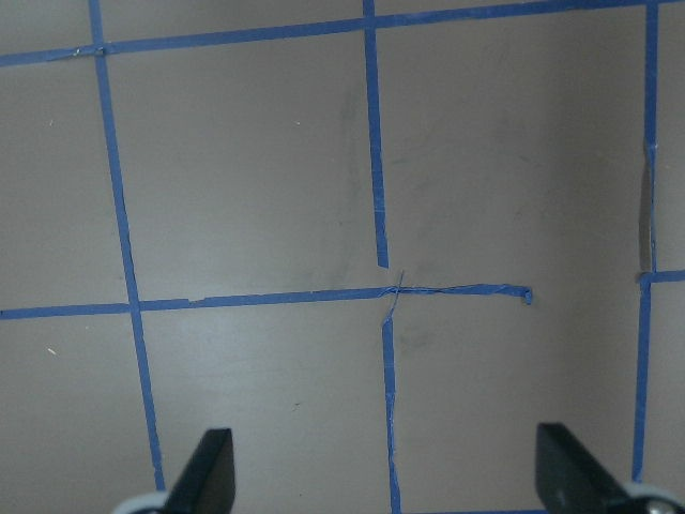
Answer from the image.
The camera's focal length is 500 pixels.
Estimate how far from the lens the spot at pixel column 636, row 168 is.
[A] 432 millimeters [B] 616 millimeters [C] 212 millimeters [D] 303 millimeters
A
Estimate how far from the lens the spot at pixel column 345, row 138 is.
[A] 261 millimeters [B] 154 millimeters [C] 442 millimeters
C
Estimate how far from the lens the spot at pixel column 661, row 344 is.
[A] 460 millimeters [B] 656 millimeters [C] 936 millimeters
A
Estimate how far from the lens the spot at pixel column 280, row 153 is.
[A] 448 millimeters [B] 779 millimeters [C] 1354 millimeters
A
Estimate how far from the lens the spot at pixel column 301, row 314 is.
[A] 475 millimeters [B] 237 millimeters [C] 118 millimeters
A
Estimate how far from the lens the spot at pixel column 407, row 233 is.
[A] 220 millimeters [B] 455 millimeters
B
